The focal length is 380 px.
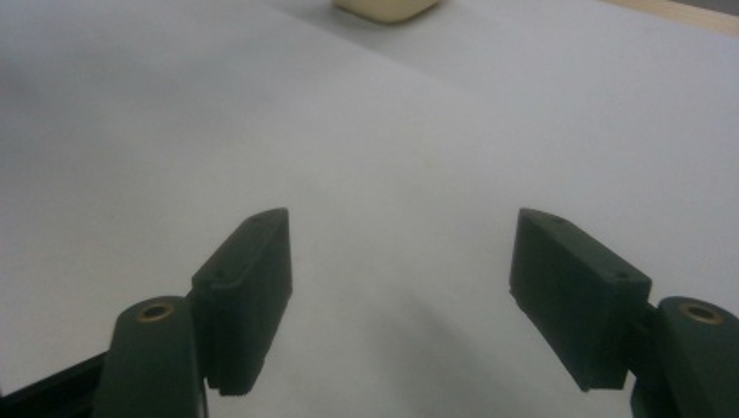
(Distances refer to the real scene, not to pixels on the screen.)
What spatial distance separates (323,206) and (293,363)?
0.069 meters

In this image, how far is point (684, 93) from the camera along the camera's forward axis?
8.66 inches

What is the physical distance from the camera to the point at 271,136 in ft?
0.673

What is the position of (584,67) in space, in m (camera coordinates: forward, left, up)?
(0.240, -0.138, 0.091)

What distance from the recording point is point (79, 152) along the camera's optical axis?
0.202 m

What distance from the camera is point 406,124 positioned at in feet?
0.684

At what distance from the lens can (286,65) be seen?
0.829ft

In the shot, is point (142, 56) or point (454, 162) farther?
point (142, 56)

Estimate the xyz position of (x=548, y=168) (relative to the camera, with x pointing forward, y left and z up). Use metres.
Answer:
(0.184, -0.087, 0.020)

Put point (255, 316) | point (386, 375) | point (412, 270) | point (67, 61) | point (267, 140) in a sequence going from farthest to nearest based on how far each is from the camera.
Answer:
1. point (67, 61)
2. point (267, 140)
3. point (412, 270)
4. point (386, 375)
5. point (255, 316)

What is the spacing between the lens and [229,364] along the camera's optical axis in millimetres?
69

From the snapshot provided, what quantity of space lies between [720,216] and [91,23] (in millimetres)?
428

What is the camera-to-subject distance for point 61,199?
0.180m

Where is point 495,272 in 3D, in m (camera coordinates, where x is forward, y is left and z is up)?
(0.148, -0.050, -0.025)

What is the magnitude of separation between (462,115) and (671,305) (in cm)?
16.3

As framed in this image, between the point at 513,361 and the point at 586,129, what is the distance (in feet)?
0.453

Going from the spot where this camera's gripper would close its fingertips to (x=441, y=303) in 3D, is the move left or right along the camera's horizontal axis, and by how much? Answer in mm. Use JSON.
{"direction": "right", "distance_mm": 18}

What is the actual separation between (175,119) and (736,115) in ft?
1.022

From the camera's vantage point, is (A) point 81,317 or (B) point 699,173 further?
(B) point 699,173

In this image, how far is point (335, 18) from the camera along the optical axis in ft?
0.973

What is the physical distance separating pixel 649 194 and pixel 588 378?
138 millimetres

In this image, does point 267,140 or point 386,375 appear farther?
point 267,140

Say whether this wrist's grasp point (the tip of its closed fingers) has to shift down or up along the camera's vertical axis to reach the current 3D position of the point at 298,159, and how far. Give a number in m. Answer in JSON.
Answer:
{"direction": "up", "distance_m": 0.032}

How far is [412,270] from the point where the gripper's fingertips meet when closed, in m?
0.042

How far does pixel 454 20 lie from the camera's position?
289mm

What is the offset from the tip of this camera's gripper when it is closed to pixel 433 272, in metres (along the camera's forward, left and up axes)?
(0.036, -0.016, -0.018)

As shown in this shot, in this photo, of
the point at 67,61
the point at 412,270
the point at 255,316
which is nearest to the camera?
the point at 255,316
